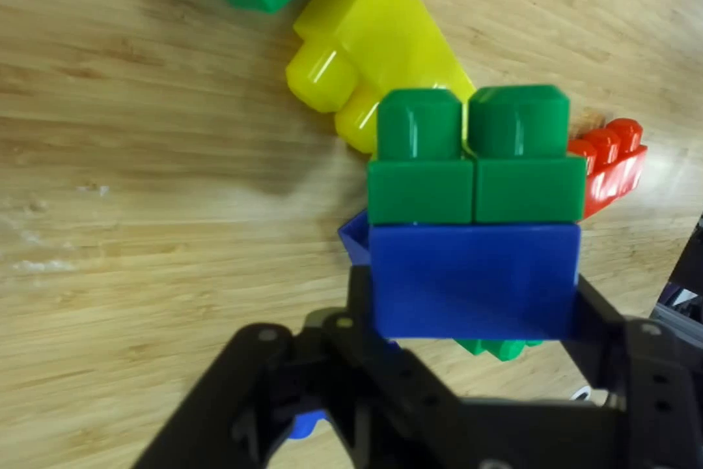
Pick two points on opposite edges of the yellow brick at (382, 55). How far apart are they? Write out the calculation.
Physical span ≈ 6.2 cm
Opposite edges: (304, 103), (435, 23)
Span in the image = √((435 − 304)² + (103 − 23)²) = 153 px
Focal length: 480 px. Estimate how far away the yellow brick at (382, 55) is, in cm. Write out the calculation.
Distance from the camera = focal length × physical span ÷ span in the image = 480 × 6.2 ÷ 153 = 19.5 cm
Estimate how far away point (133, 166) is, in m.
0.18
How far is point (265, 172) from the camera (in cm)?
21.1
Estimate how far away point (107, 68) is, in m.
0.16
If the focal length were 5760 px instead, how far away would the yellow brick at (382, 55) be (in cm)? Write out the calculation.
Distance from the camera = focal length × physical span ÷ span in the image = 5760 × 6.2 ÷ 153 = 233.4 cm
